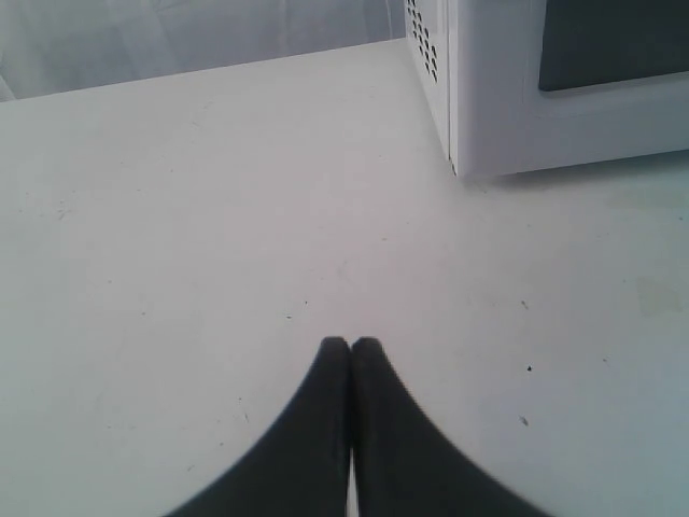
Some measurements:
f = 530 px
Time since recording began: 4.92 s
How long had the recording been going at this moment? 4.92 s
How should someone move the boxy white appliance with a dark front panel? Lift it with both hands, supporting it from underneath.
Pixel column 547, row 451 and pixel column 632, row 31: which of them is farther from the lens? Pixel column 632, row 31, I'd say.
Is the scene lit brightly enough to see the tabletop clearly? Yes, it's well lit
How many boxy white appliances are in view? Just one
